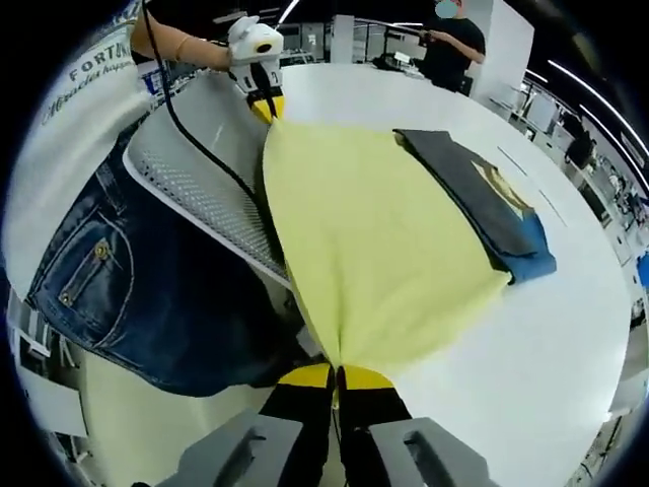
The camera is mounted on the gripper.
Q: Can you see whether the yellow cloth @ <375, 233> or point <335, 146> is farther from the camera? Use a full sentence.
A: Of the yellow cloth @ <375, 233> and point <335, 146>, the one farther from the camera is point <335, 146>.
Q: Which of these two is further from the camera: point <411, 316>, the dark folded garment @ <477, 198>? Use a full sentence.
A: Of point <411, 316> and the dark folded garment @ <477, 198>, the camera is farther from the dark folded garment @ <477, 198>.
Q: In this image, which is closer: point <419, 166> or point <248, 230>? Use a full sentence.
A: Comparing how far point <419, 166> and point <248, 230> are from the camera, the nearer is point <248, 230>.
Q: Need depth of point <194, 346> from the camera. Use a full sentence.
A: Point <194, 346> lies at roughly 17.5 cm from the camera.
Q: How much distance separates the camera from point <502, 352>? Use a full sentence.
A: Seen from the camera, point <502, 352> lies at a depth of 14.4 cm.
